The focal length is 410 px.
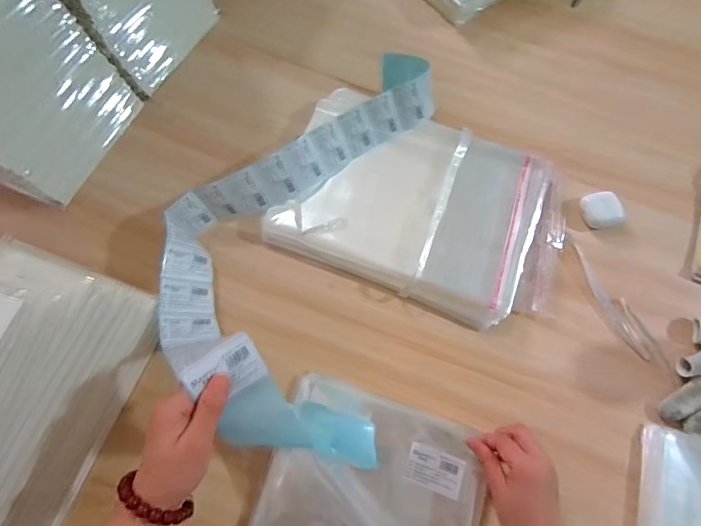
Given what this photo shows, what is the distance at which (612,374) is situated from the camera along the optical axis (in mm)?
477

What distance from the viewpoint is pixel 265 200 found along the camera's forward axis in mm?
522

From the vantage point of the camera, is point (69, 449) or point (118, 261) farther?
point (118, 261)

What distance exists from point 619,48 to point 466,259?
47.5 centimetres

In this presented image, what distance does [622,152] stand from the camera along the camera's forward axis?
1.961ft

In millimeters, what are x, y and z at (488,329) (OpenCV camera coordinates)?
(169, 81, 495)

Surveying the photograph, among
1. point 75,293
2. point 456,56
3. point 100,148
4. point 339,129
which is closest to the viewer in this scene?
point 75,293

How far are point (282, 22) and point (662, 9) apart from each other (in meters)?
0.628

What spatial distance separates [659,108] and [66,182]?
34.25 inches

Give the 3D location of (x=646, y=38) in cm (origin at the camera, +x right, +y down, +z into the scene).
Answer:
(48.1, -36.5, 65.2)

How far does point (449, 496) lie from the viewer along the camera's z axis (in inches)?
16.77

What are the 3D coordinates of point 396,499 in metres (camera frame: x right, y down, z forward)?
(0.049, 0.252, 0.434)

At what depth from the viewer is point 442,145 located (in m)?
0.550

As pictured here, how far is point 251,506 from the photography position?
17.44 inches

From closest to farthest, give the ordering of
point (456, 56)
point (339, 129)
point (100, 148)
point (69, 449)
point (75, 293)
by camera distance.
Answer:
point (75, 293) → point (69, 449) → point (339, 129) → point (100, 148) → point (456, 56)

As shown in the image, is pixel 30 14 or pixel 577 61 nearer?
pixel 30 14

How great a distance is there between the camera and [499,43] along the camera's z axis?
666 mm

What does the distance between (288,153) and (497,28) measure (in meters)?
0.440

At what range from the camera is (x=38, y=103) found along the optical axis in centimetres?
50.6

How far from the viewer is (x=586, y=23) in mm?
666

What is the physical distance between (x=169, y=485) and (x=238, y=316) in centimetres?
21.9

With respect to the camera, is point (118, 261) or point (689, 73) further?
point (689, 73)

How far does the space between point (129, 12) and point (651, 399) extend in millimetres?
806
